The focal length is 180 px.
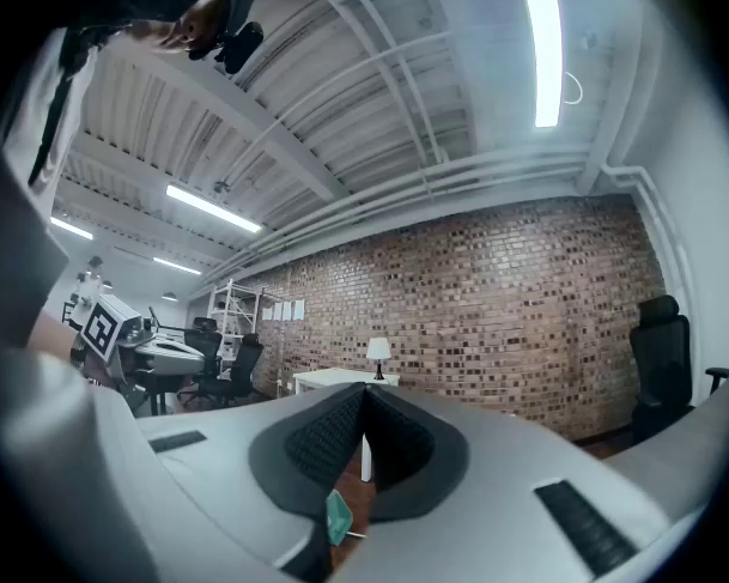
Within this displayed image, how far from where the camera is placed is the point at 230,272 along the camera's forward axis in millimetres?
4234

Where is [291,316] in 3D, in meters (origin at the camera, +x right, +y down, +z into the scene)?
(-1.084, 0.375, 2.549)

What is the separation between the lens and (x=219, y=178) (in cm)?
176.0

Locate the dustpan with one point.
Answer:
(336,517)

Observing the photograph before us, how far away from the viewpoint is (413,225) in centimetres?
189.0

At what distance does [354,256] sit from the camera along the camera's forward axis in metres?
2.197

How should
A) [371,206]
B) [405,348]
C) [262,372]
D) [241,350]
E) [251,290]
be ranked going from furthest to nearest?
[251,290]
[262,372]
[241,350]
[371,206]
[405,348]

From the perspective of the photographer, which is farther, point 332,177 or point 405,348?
point 332,177

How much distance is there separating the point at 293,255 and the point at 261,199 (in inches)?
40.01

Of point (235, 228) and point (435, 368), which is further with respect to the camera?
point (235, 228)

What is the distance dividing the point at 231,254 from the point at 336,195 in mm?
3317

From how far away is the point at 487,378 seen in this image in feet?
4.008

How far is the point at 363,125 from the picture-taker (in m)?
1.289

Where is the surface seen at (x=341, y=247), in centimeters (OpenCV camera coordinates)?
(-30.5, -59.3, 234.7)

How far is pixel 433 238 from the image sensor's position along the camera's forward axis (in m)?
1.735

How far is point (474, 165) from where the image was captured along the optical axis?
52.84 inches

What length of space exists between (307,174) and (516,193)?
2.124 m

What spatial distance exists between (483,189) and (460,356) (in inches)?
67.04
